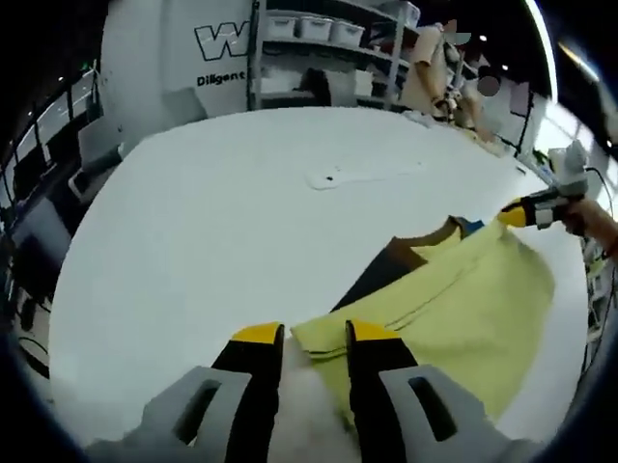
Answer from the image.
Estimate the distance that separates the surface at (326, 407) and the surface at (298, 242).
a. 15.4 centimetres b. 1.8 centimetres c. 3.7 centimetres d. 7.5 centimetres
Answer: a
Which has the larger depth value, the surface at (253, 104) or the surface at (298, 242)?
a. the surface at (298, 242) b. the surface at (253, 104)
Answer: b
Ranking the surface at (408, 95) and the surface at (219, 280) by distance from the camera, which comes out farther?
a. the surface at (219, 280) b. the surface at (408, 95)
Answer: b
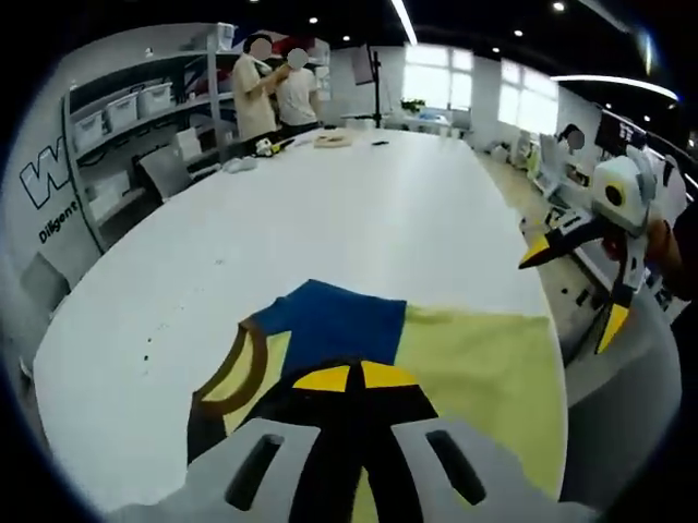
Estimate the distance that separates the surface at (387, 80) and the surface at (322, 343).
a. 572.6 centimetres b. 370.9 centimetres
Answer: a
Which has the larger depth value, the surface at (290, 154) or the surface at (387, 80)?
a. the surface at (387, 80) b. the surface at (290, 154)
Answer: a
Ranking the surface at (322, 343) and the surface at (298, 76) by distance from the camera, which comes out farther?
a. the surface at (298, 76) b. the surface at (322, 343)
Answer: a
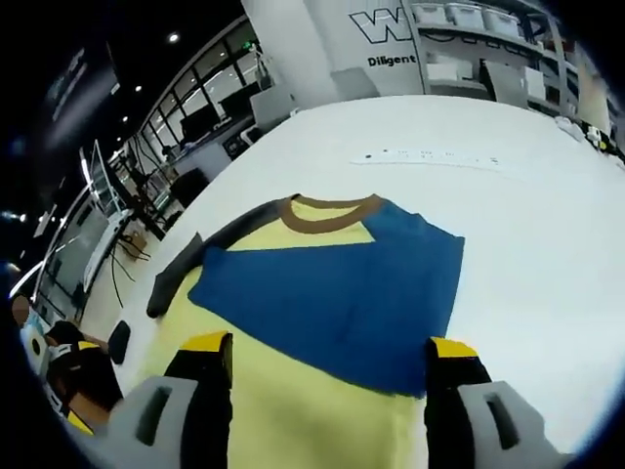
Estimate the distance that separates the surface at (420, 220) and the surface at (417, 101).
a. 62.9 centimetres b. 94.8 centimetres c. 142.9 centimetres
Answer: a
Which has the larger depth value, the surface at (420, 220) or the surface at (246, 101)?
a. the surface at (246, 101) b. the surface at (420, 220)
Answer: a
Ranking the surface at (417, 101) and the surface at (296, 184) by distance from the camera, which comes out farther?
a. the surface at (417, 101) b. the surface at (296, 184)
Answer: a
